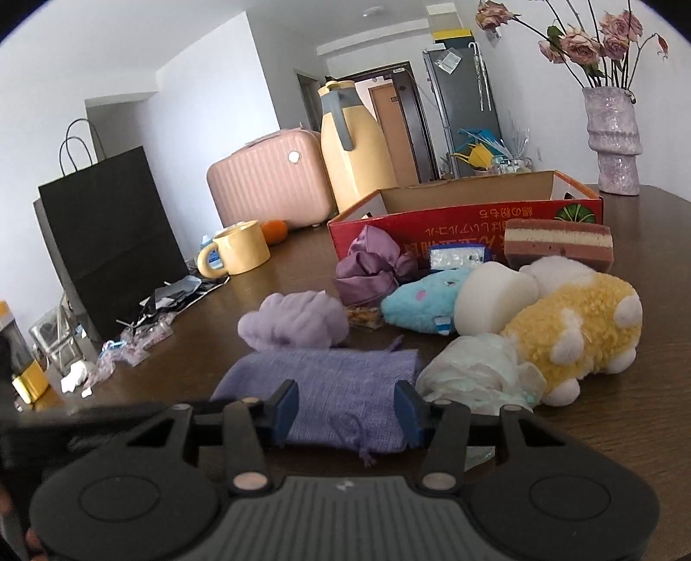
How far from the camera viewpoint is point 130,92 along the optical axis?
222.2 cm

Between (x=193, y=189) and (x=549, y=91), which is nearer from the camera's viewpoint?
(x=549, y=91)

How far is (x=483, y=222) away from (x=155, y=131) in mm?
3990

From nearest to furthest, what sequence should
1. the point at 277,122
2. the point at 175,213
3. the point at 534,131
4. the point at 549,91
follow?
1. the point at 549,91
2. the point at 534,131
3. the point at 277,122
4. the point at 175,213

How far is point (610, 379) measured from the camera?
0.151 meters

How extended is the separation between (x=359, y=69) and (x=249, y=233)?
472.0 centimetres

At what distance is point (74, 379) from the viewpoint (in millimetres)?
341

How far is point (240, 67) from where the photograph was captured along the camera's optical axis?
2.307 m

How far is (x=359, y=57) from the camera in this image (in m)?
3.660

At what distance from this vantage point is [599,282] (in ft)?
0.488

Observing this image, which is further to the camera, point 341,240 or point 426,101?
point 426,101

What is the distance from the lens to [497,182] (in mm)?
474

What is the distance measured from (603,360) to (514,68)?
228.2cm

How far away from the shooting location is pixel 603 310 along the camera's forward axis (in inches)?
5.40

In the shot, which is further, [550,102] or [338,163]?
[550,102]

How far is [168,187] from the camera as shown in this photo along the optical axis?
3.181m

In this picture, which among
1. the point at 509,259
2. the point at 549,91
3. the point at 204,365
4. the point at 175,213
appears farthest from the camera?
the point at 175,213

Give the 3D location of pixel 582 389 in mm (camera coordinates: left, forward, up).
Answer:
(-147, 156, -50)

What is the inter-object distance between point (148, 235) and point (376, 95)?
4.950 m

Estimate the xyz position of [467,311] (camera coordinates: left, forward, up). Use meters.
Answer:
(-0.078, 0.198, -0.001)

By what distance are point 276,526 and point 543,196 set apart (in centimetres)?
58.2

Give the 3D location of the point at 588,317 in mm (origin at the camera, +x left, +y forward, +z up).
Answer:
(-133, 140, -4)

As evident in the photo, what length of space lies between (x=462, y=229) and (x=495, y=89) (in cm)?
287.5
